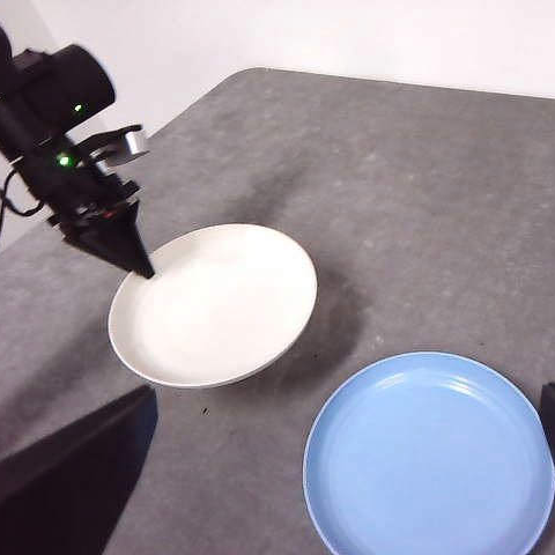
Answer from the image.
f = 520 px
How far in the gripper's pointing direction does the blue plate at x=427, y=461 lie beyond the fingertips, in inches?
9.7 in.
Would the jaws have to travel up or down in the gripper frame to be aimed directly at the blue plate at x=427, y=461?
Down.
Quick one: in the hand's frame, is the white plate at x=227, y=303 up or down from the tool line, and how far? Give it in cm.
Down: 13.4 cm.
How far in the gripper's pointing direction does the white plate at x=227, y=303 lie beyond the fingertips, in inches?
13.9 in.
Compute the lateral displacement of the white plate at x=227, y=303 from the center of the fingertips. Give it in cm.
Left: 11.6 cm.
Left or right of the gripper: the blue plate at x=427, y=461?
Right.
